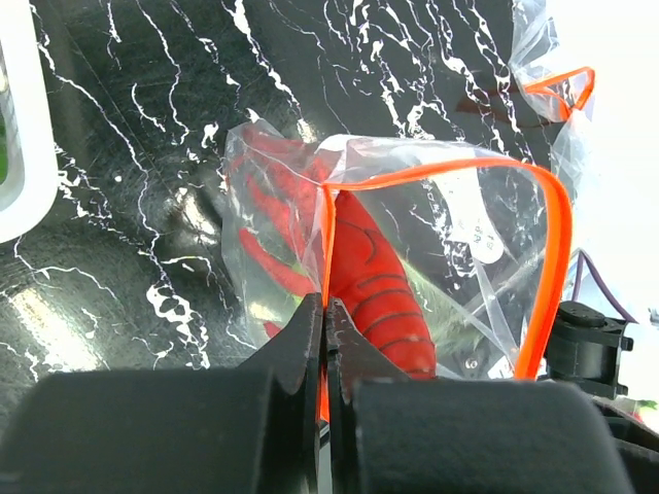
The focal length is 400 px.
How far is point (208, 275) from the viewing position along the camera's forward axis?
0.353 meters

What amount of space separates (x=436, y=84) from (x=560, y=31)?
0.145 meters

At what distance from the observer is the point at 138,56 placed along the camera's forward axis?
30.8 cm

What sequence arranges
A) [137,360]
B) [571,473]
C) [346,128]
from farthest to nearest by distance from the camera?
[346,128]
[137,360]
[571,473]

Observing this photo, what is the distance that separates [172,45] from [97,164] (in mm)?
111

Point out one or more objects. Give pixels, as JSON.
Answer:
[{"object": "red-orange zipper", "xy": [453, 168]}, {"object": "zip-top bag", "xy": [469, 243]}]

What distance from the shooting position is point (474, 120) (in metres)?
0.467

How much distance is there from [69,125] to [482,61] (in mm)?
425

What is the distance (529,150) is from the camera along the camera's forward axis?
0.516 m

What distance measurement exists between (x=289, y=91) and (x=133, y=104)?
133 mm

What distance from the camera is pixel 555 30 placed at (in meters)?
0.429

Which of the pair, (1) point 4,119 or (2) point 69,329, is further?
(2) point 69,329

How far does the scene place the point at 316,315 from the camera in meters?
0.117

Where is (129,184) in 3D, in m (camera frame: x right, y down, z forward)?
(-0.160, -0.052, 0.316)

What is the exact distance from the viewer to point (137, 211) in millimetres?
321

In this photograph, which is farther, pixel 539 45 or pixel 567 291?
pixel 567 291

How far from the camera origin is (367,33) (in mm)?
392

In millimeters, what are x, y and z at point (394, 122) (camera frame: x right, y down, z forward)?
(67, -134, 419)
